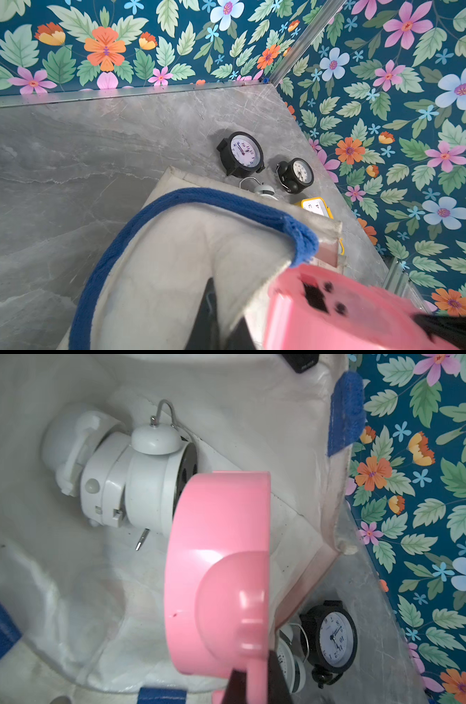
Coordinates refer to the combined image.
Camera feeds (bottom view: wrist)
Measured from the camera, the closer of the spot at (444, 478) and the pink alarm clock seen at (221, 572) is the pink alarm clock seen at (221, 572).
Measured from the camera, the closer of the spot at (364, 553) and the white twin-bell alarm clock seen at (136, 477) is the white twin-bell alarm clock seen at (136, 477).
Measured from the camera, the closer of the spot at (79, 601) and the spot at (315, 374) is the spot at (315, 374).
